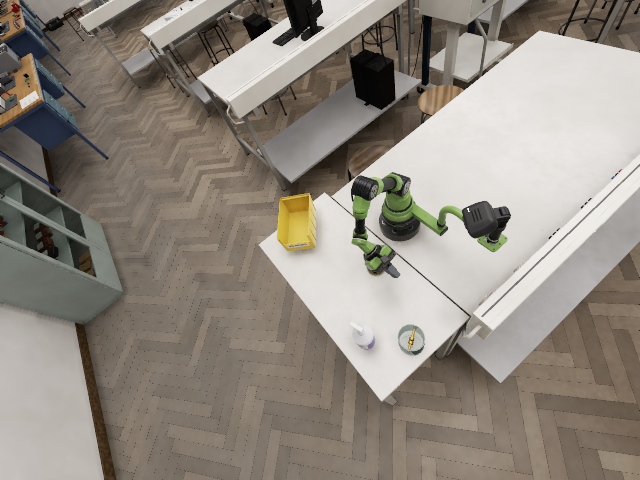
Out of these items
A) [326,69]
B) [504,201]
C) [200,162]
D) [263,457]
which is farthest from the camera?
[326,69]

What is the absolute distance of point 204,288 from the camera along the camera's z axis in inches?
100.11

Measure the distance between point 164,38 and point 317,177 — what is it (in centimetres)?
219.2

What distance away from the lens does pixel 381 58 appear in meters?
2.422

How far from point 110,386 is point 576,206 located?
3.153 meters

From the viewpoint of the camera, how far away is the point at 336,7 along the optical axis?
8.389 ft

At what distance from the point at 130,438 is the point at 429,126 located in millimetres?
2805

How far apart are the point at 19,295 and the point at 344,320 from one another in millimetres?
2537

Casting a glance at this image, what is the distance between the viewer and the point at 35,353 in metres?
2.103

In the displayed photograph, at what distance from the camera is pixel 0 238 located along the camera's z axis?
1918mm

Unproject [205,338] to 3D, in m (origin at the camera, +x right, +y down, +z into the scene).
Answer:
(-0.892, 0.767, 2.303)

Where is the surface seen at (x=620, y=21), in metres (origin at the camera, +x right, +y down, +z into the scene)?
(2.800, -2.036, 2.754)

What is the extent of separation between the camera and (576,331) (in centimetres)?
171.2

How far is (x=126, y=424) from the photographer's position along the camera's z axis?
6.967 ft

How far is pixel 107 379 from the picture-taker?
234.5 centimetres

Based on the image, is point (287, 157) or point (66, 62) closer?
point (287, 157)

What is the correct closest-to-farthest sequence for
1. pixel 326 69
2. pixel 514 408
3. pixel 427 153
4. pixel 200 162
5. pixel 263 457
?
pixel 427 153 → pixel 514 408 → pixel 263 457 → pixel 200 162 → pixel 326 69

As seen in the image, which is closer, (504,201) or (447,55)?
(504,201)

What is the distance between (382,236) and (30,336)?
264.1cm

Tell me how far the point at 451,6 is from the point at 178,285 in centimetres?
312.1

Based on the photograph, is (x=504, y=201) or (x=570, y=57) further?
(x=570, y=57)

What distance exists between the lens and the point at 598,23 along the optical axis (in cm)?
291.2

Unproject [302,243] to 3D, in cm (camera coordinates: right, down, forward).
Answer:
(-7.9, 1.6, 134.2)
